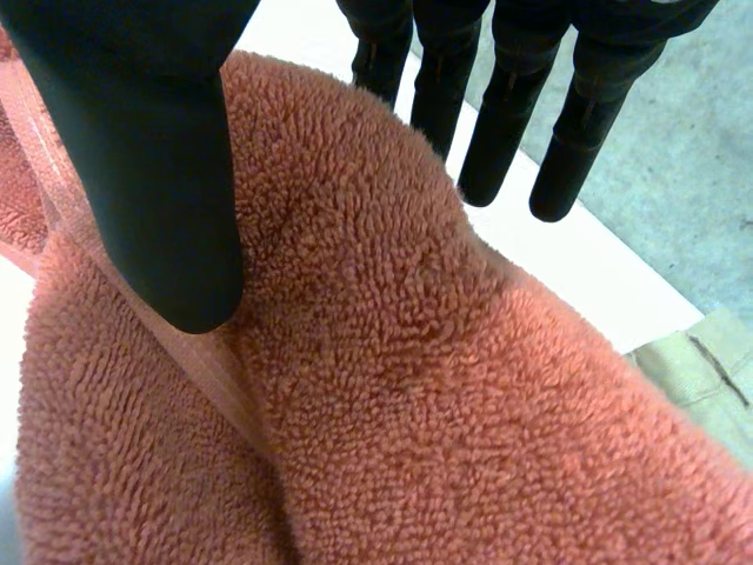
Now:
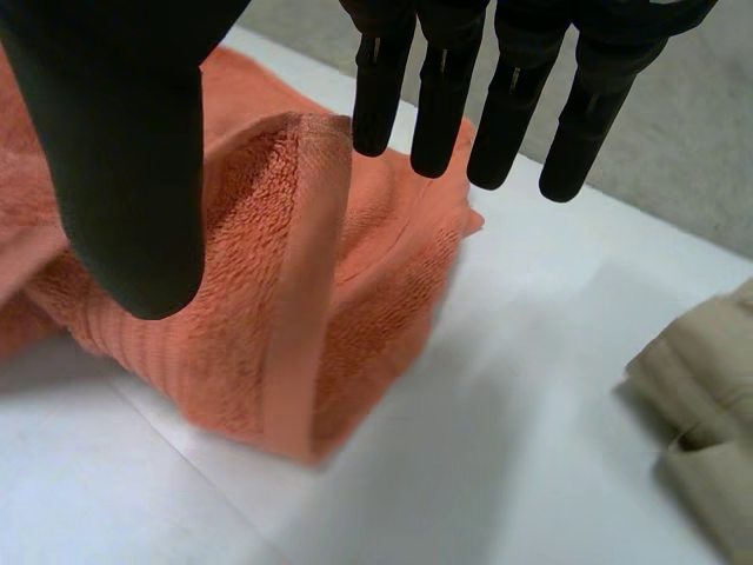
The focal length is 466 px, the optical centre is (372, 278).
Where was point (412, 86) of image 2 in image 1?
hidden
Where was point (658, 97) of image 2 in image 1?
[660, 142]
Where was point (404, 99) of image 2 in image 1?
hidden
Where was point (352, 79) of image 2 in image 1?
hidden
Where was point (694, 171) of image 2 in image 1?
[669, 214]
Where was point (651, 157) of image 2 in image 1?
[638, 192]
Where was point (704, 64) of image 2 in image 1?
[705, 125]
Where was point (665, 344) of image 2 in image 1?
[635, 357]
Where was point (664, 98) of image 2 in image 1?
[664, 144]
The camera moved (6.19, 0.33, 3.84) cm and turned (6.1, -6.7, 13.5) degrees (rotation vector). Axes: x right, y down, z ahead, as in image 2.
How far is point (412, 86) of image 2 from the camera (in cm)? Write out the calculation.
Same point in image 1: hidden, so can't triangulate
Estimated depth ≈ 64.1 cm
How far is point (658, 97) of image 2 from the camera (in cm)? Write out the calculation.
Same point in image 1: (660, 142)
Lens distortion: small
With the camera's turn undone = (660, 142) rotated by (-6.1, 6.7, -13.5) degrees = (692, 114)
Parallax in x = 692 - 658 = 34 px
Pixels from centre = 692 - 372 = 320 px
Depth = (focal length * move right - pixels from centre * move ahead) / parallax = (466 * 6.19 - 320 * 3.84) / 34 = (2884.54 - 1228.8) / 34 = 1655.74 / 34 = 48.7 cm
